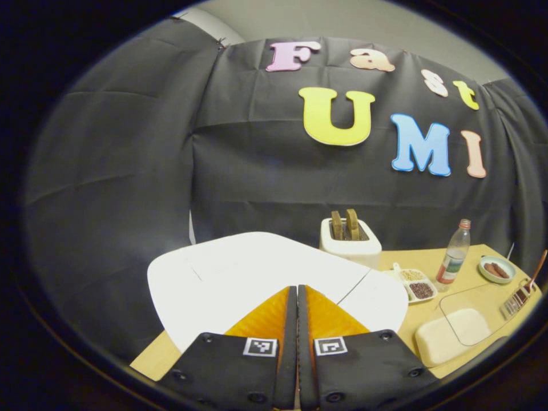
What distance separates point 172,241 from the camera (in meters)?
0.787

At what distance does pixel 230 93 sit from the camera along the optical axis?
77.6cm

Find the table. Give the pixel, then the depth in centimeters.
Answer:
(424,260), 46.7 centimeters

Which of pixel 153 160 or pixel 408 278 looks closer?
pixel 408 278

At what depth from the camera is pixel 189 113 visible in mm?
780

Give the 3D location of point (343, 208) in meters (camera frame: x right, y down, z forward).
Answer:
(0.293, 0.015, 0.731)

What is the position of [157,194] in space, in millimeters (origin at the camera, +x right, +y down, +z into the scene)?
(-530, -58, 705)

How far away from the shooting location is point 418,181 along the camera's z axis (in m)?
0.627

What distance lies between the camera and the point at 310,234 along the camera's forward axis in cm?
77.9

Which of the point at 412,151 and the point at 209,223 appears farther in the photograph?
the point at 209,223

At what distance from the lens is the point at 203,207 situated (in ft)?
2.889

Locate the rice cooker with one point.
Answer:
[247, 274]

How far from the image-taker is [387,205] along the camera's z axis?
683 millimetres

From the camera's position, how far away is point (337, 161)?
707mm

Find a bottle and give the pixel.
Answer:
(454, 252)

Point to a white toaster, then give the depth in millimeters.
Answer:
[350, 242], 388 millimeters

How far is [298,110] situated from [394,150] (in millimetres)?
478

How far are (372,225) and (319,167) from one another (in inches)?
14.57

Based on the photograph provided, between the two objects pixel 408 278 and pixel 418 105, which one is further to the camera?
pixel 418 105

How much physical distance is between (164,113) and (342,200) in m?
0.946

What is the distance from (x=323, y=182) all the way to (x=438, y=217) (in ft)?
2.051
